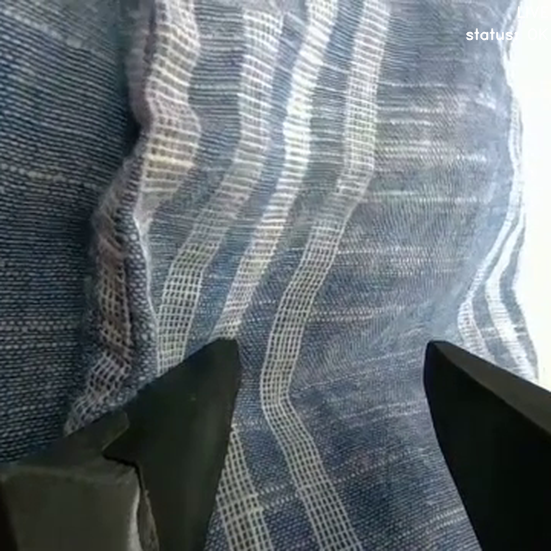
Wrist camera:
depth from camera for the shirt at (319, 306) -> 12.8 centimetres
